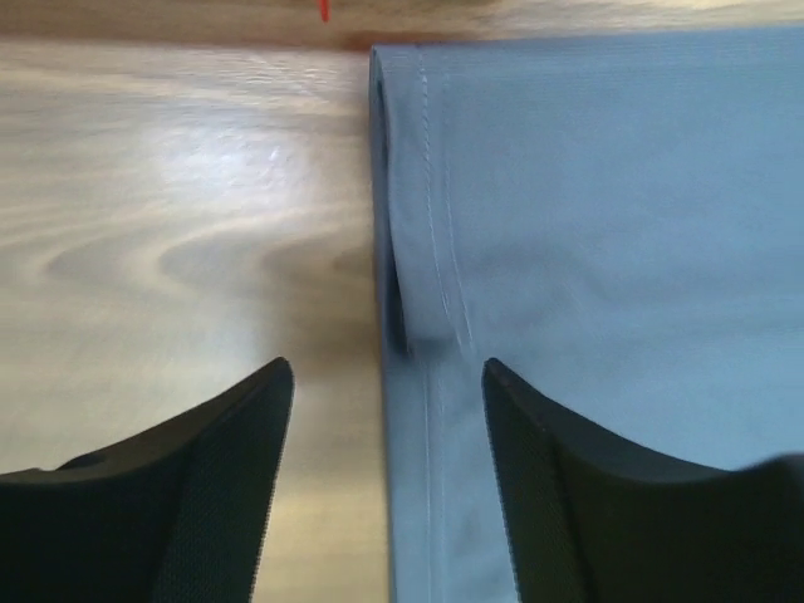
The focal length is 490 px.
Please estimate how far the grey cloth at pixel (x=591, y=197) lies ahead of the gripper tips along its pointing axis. 5.4 centimetres
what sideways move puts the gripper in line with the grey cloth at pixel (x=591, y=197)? 6.9 centimetres right
